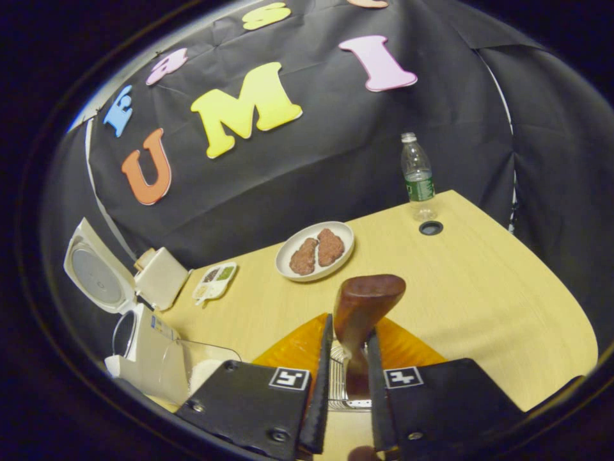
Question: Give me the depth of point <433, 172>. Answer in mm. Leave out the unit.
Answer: 550

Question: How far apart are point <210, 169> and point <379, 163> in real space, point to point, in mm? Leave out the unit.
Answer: 565

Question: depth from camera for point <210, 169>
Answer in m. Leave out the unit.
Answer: 0.636

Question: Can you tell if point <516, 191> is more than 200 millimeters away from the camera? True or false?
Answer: True

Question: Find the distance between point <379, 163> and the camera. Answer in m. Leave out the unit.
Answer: 0.574

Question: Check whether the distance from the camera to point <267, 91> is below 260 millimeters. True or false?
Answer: False

